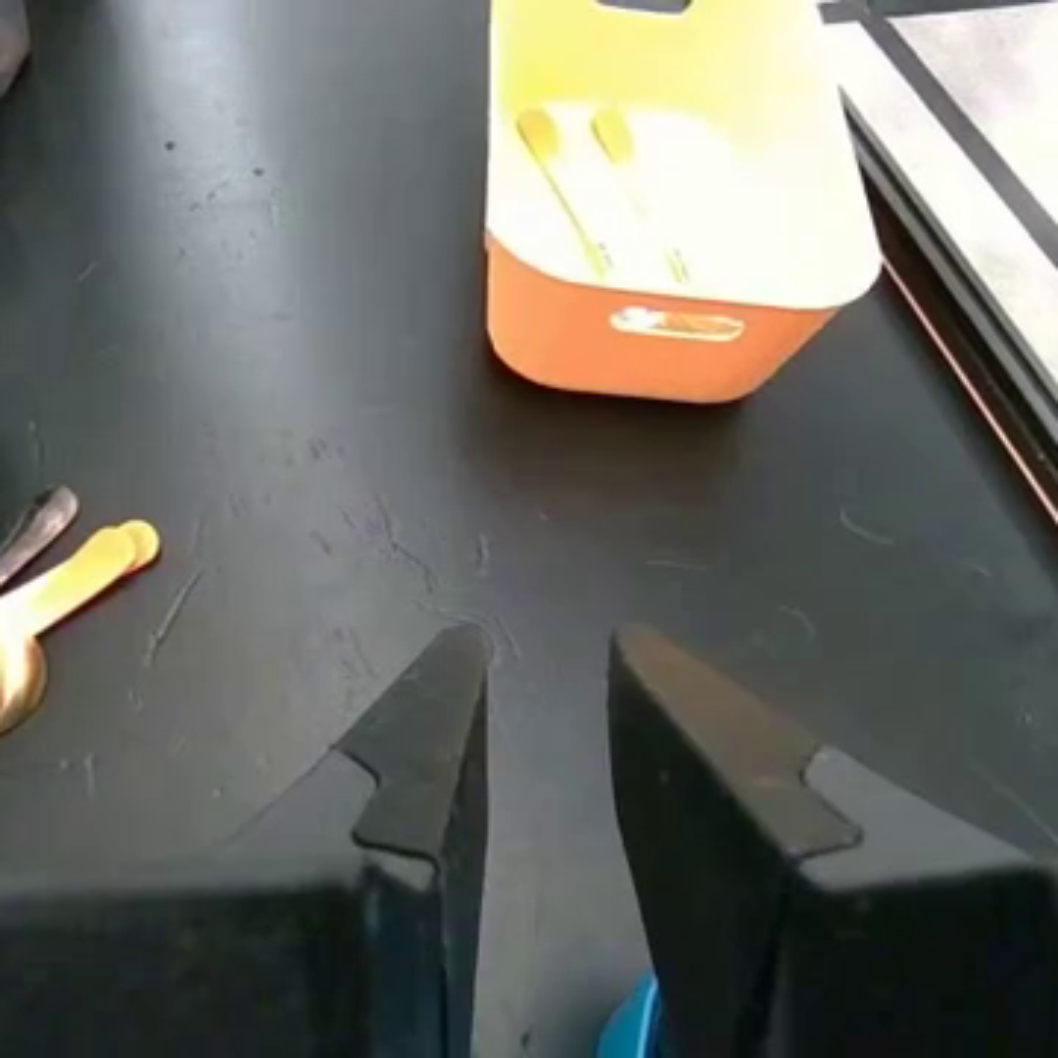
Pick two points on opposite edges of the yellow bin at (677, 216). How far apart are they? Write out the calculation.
Physical size ≈ 14.6 cm
Edge pixels: (489, 201), (865, 201)
Apparent size = 865 - 489 = 376 px
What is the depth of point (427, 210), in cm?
45.9
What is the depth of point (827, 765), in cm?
7.2
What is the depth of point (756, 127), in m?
0.457
